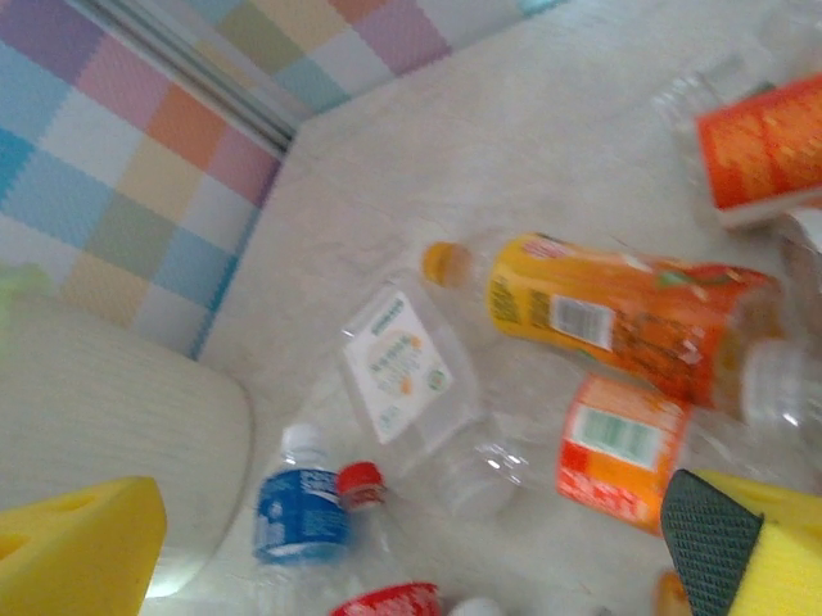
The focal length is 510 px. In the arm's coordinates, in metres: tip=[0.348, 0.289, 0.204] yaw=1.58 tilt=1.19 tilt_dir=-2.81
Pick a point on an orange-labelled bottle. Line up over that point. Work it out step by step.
Orange-labelled bottle: at (617, 308)
Going straight down, the gripper lands at: (658, 578)
Offset right in the image ≈ 0.017 m, after correcting for the viewing angle (in raw pixels, the point is left of the landing spot)
Offset up in the image ≈ 0.104 m
Image right, in the arm's axes = (cos(yaw), sin(yaw)) = (cos(1.58), sin(1.58)) = (-0.009, 1.000)
Image up, in the arm's axes = (-sin(yaw), cos(yaw)) = (-1.000, -0.009)
Move = offset right × image right + offset up × image up = 0.017 × (-0.009, 1.000) + 0.104 × (-1.000, -0.009) = (-0.104, 0.016) m
New position = tip + move = (0.348, 0.289) + (-0.104, 0.016) = (0.244, 0.305) m
Length of the move = √((-0.104)² + 0.016²) = 0.105 m
Lined up before the move (within 0.02 m)? 0.105 ≥ 0.02, so no
